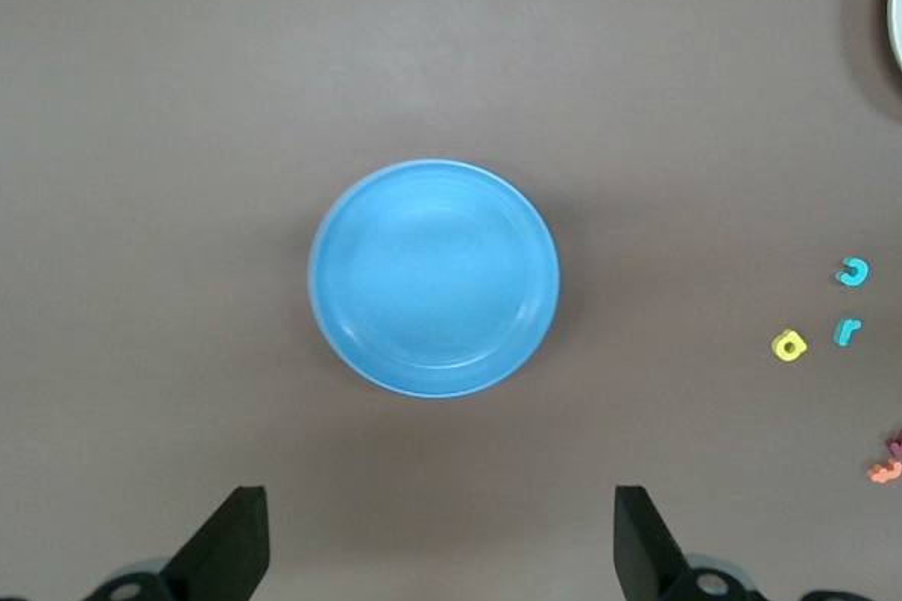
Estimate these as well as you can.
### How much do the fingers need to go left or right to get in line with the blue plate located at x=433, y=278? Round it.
Left by 0.03 m.

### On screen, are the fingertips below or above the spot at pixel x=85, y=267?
Below.

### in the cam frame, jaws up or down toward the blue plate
Up.

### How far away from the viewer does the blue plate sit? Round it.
0.49 m.

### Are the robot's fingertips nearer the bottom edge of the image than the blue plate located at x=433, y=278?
Yes.

